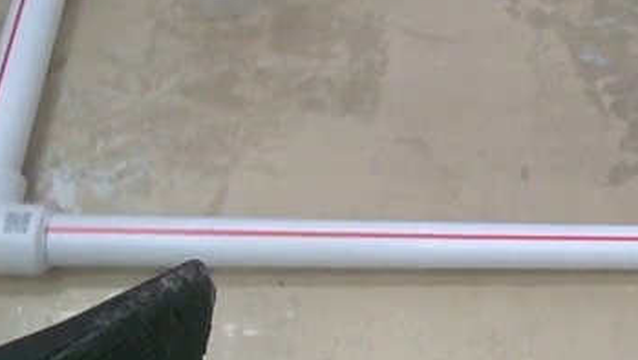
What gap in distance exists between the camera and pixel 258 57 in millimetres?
489

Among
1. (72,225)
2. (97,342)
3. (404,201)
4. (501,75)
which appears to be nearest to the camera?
(97,342)

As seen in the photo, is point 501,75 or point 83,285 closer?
point 83,285

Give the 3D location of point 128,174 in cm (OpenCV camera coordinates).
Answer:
(-9.7, -0.4, 45.1)

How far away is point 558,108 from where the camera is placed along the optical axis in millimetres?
483

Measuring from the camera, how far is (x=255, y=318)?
0.416 m

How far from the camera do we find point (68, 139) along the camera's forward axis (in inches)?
18.05

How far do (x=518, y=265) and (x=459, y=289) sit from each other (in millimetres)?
34

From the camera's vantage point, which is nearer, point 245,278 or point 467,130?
point 245,278

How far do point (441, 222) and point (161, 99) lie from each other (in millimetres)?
172

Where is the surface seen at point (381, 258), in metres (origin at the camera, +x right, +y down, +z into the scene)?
(0.033, 0.040, 0.413)

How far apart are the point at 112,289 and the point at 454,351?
0.565 feet

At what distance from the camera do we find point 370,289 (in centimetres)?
42.5

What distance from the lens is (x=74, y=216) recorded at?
16.27 inches

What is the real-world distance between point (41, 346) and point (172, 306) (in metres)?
0.030

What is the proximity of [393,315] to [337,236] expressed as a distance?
52 millimetres

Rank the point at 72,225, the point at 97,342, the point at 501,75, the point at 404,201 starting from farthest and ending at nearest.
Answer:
the point at 501,75, the point at 404,201, the point at 72,225, the point at 97,342

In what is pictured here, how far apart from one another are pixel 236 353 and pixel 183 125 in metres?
0.133

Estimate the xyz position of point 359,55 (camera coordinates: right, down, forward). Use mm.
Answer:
(26, -77, 494)

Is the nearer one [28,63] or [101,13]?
[28,63]

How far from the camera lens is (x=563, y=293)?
1.400 feet

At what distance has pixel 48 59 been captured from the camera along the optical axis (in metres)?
0.466

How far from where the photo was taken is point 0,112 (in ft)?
1.424
